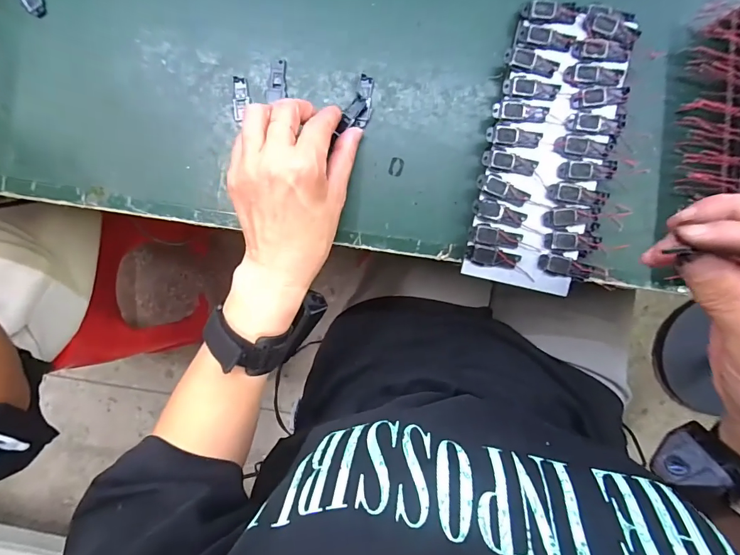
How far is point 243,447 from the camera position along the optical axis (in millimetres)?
332

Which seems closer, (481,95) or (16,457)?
(481,95)

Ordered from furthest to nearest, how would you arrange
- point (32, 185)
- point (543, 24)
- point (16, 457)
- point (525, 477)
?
point (16, 457), point (32, 185), point (543, 24), point (525, 477)

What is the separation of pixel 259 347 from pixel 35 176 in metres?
0.247

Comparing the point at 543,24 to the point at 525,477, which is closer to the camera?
the point at 525,477

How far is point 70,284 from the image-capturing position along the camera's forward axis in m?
0.558

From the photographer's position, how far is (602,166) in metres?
0.297

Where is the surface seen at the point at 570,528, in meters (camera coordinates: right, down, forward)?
(0.101, 0.127, 0.211)

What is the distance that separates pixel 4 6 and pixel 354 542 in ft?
1.530

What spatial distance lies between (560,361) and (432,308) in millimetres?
144

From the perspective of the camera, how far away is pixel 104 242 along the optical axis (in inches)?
24.70

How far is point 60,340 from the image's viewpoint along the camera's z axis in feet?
1.906

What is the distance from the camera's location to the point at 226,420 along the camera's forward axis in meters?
0.300

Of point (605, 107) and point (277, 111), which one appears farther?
point (605, 107)

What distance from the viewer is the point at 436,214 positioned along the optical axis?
0.325m

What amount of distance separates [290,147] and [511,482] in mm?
240

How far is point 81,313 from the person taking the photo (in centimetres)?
60.2

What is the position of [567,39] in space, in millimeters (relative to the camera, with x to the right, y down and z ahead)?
(143, -173, 292)

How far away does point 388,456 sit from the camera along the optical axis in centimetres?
22.5

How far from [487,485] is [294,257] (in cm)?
18.0

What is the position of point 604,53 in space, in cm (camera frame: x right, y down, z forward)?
(16.8, -16.1, 28.9)

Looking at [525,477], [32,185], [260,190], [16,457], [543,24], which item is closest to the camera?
[525,477]

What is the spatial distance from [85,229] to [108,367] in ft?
2.108
